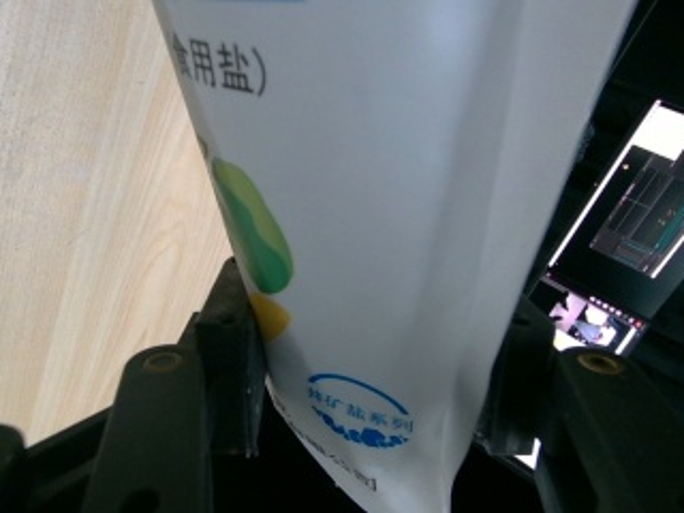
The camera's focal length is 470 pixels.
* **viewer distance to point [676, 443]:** 58 millimeters.
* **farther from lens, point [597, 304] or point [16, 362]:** Point [597, 304].
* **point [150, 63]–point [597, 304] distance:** 1674 millimeters.
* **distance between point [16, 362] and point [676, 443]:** 262 millimeters.
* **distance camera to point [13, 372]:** 223 millimeters.
